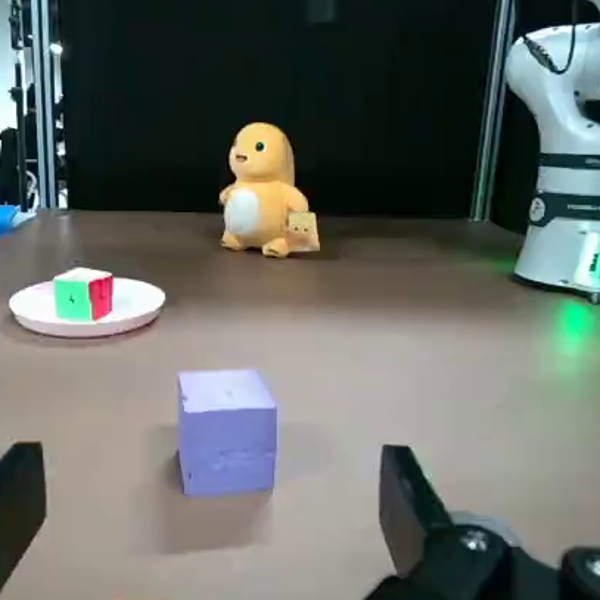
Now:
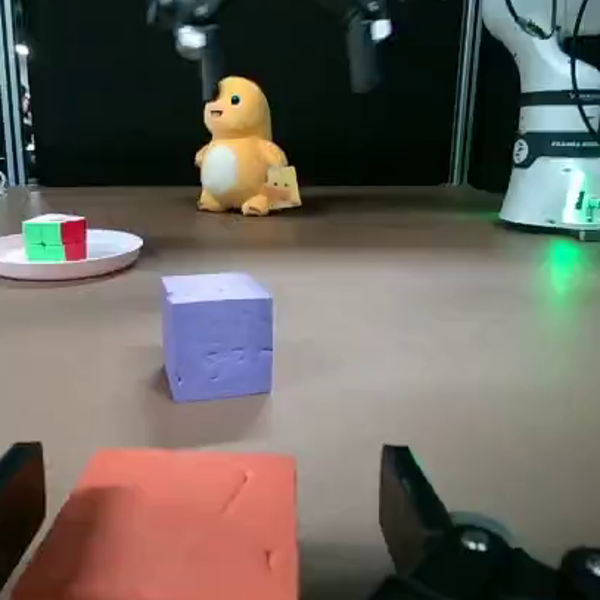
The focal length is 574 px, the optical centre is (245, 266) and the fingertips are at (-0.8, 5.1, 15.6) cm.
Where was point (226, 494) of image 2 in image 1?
out of view
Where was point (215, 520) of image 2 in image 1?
out of view
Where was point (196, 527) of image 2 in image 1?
out of view
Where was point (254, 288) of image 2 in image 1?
[261, 391]
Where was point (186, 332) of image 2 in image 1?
[197, 435]
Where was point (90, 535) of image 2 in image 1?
out of view
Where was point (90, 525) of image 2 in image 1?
out of view
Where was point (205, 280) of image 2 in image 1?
[216, 380]
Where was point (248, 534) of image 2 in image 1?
out of view
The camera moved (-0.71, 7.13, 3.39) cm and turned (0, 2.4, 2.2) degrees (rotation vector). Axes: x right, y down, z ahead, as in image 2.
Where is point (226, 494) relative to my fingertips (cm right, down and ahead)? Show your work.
Same point in image 1: out of view, so can't triangulate
Estimated depth ≈ 15.5 cm
Right of the camera = (x - centre x) * depth / focal length = (226 - 245) * 15.5 / 574 = -0.5 cm
Down from the camera = (y - centre y) * depth / focal length = (494 - 266) * 15.5 / 574 = 6.2 cm
From the fingertips = (right, down, depth) - fingertips = (-0.5, 6.2, 15.5) - (-0.8, 5.1, 15.6) = (0.3, 1.1, -0.1) cm
Would closing now pinch that exact spot? maybe
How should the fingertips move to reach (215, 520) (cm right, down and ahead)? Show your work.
Same point in image 1: out of view, so can't triangulate
Estimated depth ≈ 14.5 cm
Right of the camera = (x - centre x) * depth / focal length = (215 - 245) * 14.5 / 574 = -0.8 cm
Down from the camera = (y - centre y) * depth / focal length = (520 - 266) * 14.5 / 574 = 6.4 cm
From the fingertips = (right, down, depth) - fingertips = (-0.8, 6.4, 14.5) - (-0.8, 5.1, 15.6) = (0.0, 1.3, -1.1) cm
Would closing now pinch that exact spot? maybe
